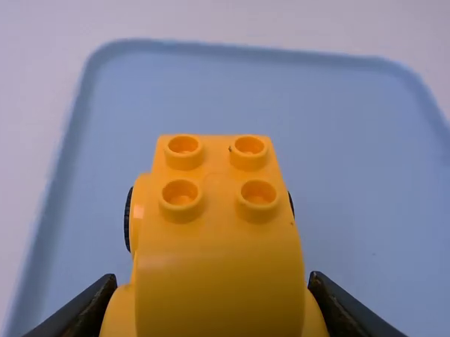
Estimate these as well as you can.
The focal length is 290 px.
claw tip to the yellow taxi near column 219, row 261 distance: 4 cm
